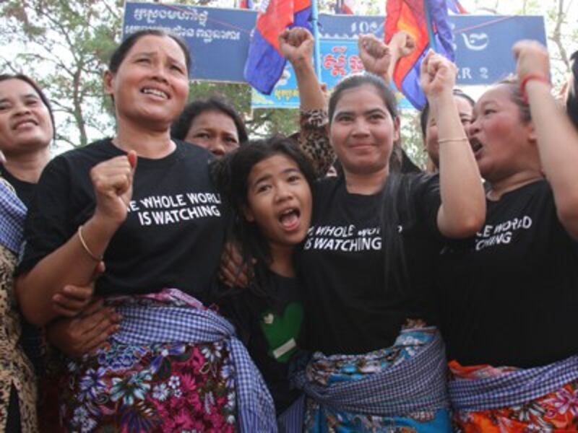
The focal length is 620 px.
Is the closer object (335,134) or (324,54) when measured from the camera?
(335,134)

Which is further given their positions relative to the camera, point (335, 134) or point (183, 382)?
point (335, 134)

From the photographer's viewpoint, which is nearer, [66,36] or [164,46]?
[164,46]

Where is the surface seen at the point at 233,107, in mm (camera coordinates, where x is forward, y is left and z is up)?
(3189, 290, 566)

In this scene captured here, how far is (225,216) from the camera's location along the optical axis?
7.07ft

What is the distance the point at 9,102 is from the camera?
3.06 metres

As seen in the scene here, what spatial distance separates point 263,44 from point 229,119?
2.83m

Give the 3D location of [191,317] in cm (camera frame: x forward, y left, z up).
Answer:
(190, 30, -31)

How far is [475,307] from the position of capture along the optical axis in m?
1.93

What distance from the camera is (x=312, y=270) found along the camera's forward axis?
2119 mm

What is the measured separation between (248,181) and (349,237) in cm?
47

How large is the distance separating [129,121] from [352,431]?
128 cm

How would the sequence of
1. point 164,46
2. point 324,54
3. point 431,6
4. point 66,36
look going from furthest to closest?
point 66,36
point 324,54
point 431,6
point 164,46

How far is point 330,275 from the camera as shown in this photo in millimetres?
2066

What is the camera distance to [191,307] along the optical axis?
6.30 feet

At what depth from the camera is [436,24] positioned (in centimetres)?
479

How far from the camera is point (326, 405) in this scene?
2043mm

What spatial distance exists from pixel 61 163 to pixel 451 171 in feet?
3.98

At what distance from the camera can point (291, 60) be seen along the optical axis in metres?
2.64

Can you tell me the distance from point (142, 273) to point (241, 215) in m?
0.52

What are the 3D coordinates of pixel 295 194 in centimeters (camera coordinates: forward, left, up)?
(224, -2, 8)

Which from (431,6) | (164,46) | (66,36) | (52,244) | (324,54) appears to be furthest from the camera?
(66,36)

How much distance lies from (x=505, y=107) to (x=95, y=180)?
1.34m
